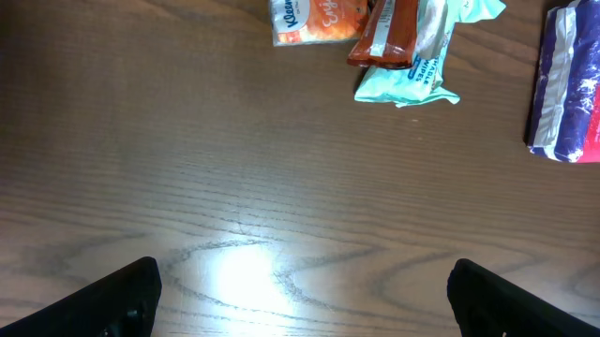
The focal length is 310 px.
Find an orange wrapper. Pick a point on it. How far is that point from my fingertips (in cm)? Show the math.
Where the fingertips would meet: pixel (299, 276), depth ≈ 9.5 cm
Orange wrapper: pixel (311, 21), depth ≈ 22.1 cm
Forward = object depth - fingertip depth = 22.1 - 9.5 = 12.6 cm
Right of the fingertips ≈ 0.8 cm
Down from the fingertips ≈ -14.1 cm
Straight-line distance = √(forward² + right² + down²) = √(12.6² + 0.8² + (-14.1)²) = 18.9 cm
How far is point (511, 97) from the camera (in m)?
0.291
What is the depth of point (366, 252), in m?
0.302
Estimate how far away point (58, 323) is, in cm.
6.0
